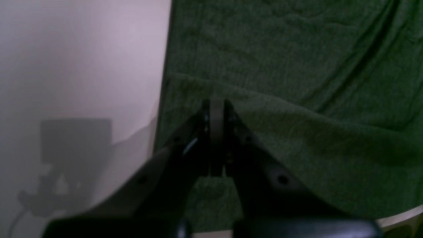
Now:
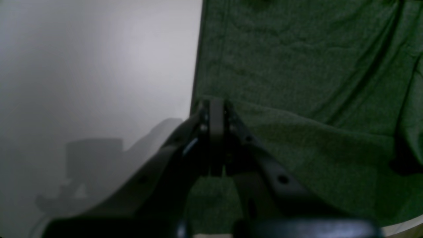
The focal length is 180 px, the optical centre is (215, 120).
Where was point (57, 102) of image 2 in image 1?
out of view
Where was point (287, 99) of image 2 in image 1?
[276, 82]
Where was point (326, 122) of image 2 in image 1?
[317, 110]
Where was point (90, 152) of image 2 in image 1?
[31, 141]
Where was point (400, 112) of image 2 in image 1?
[393, 101]
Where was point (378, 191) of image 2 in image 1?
[362, 184]
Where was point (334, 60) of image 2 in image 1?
[332, 39]
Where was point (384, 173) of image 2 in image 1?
[370, 165]
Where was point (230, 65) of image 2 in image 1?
[211, 38]
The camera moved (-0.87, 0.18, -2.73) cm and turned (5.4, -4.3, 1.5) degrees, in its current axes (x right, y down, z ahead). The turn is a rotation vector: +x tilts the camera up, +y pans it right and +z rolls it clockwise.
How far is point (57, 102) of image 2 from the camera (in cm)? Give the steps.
In image 1: out of view, so can't triangulate
Depth by eye ≈ 15.5 cm
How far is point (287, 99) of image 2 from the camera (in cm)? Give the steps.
In image 1: (276, 82)
Lens distortion: small
Without the rotation = (276, 82) rotated by (-5.4, 4.3, -1.5) degrees = (290, 97)
Shift in x = 290 − 287 = 3 px, too small to triangulate
Depth by eye ≈ 18.6 cm
